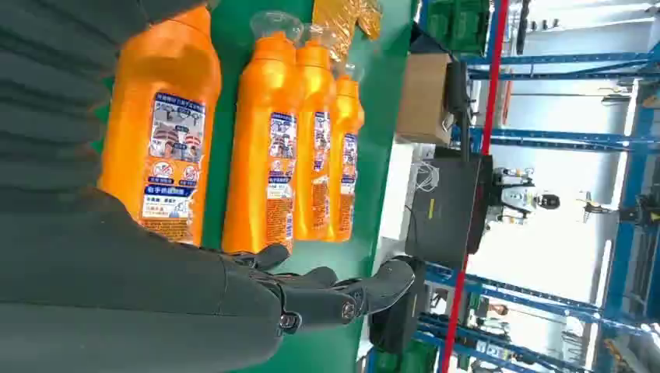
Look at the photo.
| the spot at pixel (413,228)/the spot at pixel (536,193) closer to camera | the spot at pixel (413,228) |
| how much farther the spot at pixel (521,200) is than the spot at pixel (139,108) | 140.8 inches |
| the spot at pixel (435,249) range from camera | 43.2 inches |
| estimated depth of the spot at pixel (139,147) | 10.1 inches |
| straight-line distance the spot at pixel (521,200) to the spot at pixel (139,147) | 168.2 inches |
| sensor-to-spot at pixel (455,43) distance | 98.3 inches |
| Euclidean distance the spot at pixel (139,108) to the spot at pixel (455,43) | 105.9 inches |
